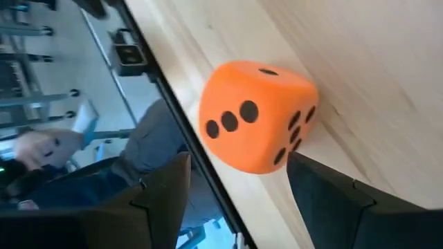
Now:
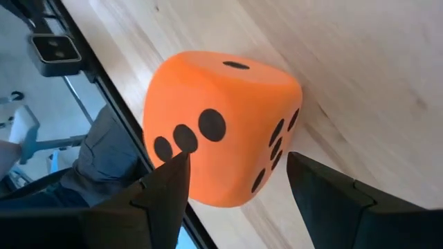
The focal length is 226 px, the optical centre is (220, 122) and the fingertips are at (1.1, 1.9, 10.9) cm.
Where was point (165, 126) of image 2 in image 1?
[215, 112]
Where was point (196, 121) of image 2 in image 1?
[237, 108]
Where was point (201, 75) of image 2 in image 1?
[243, 77]
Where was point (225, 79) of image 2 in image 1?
[260, 81]
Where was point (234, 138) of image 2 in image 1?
[264, 121]
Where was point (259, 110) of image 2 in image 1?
[281, 102]
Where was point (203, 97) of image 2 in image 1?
[244, 93]
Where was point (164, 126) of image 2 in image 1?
[214, 112]
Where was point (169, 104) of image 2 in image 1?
[219, 96]
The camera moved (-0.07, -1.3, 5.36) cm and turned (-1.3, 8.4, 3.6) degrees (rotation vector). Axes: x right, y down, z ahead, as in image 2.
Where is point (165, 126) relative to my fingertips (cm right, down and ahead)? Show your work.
Match in image 1: (215, 112)
Lens distortion: small
With the camera's turn undone = (215, 112) rotated by (1.3, -8.4, -3.6) degrees = (181, 108)
Parallax in y = 108 - 126 = -18 px
Pixels from centre = 108 - 122 = -14 px
Depth = (focal length * move down - pixels from centre * move ahead) / parallax = (226 * (-1.3) - (-14) * 5.36) / (-18) = (-293.8 - (-75.04)) / (-18) = -218.76 / (-18) = 12.2 cm
Right of the camera = (x - centre x) * depth / focal length = (165 - 220) * 12.2 / 226 = -3.0 cm
Down from the camera = (y - centre y) * depth / focal length = (126 - 122) * 12.2 / 226 = 0.2 cm
Offset = (right, down, depth) - fingertips = (-3.0, 0.2, 12.2) - (1.1, 1.9, 10.9) = (-4.1, -1.7, 1.3) cm
If I closed now, would that point be between the fingertips? no
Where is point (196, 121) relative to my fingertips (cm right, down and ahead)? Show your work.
Match in image 1: (237, 108)
Lens distortion: small
With the camera's turn undone = (237, 108) rotated by (1.3, -8.4, -3.6) degrees = (203, 103)
Parallax in y = 103 - 121 = -18 px
Pixels from centre = 103 - 122 = -19 px
Depth = (focal length * move down - pixels from centre * move ahead) / parallax = (226 * (-1.3) - (-19) * 5.36) / (-18) = (-293.8 - (-101.84)) / (-18) = -191.96 / (-18) = 10.7 cm
Right of the camera = (x - centre x) * depth / focal length = (196 - 220) * 10.7 / 226 = -1.1 cm
Down from the camera = (y - centre y) * depth / focal length = (121 - 122) * 10.7 / 226 = 0.0 cm
Offset = (right, down, depth) - fingertips = (-1.1, 0.0, 10.7) - (1.1, 1.9, 10.9) = (-2.2, -1.9, -0.2) cm
If I closed now, would that point be between the fingertips? no
